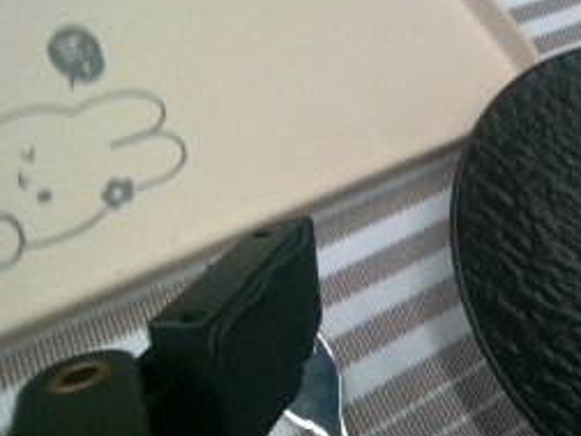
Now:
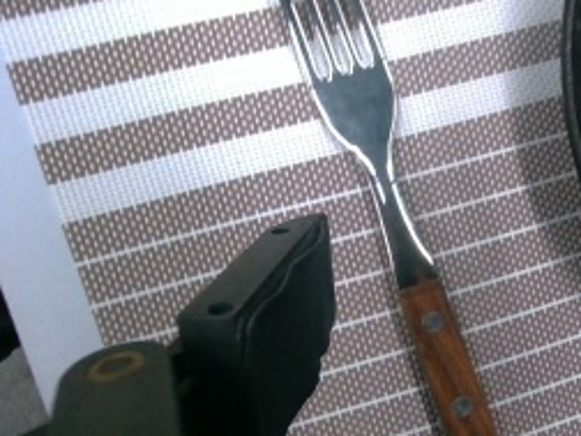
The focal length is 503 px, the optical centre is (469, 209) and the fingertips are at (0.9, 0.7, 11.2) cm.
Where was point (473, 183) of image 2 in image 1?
[422, 425]
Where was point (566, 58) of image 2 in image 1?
[465, 300]
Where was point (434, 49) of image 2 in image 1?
[363, 321]
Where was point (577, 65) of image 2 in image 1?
[475, 303]
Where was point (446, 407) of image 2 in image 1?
out of view
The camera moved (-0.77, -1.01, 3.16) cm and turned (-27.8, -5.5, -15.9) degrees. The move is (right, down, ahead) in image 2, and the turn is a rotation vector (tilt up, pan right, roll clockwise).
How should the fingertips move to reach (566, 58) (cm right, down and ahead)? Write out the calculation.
Same point in image 1: (465, 300)
Lens distortion: small
Without the rotation = (465, 300) rotated by (27.8, 5.5, 15.9) degrees = (524, 55)
Disparity in x = 524 - 566 = -42 px
Pixels from centre = 524 - 469 = 55 px
Depth = (focal length * move right - pixels from centre * move ahead) / disparity = (503 * (-0.77) - 55 * 3.16) / (-42) = (-387.31 - 173.8) / (-42) = -561.11 / (-42) = 13.4 cm
Right of the camera = (x - centre x) * depth / focal length = (566 - 469) * 13.4 / 503 = 2.6 cm
Down from the camera = (y - centre y) * depth / focal length = (58 - 209) * 13.4 / 503 = -4.0 cm
Offset = (right, down, depth) - fingertips = (2.6, -4.0, 13.4) - (0.9, 0.7, 11.2) = (1.7, -4.7, 2.2) cm
Would closing now pinch that exact spot? no
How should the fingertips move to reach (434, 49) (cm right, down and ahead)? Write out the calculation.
Same point in image 1: (363, 321)
Lens distortion: small
Without the rotation = (363, 321) rotated by (27.8, 5.5, 15.9) degrees = (419, 48)
Disparity in x = 419 - 434 = -15 px
Pixels from centre = 419 - 469 = -50 px
Depth = (focal length * move right - pixels from centre * move ahead) / disparity = (503 * (-0.77) - (-50) * 3.16) / (-15) = (-387.31 - (-158)) / (-15) = -229.31 / (-15) = 15.3 cm
Right of the camera = (x - centre x) * depth / focal length = (434 - 469) * 15.3 / 503 = -1.1 cm
Down from the camera = (y - centre y) * depth / focal length = (49 - 209) * 15.3 / 503 = -4.9 cm
Offset = (right, down, depth) - fingertips = (-1.1, -4.9, 15.3) - (0.9, 0.7, 11.2) = (-2.0, -5.6, 4.1) cm
Would closing now pinch that exact spot? no
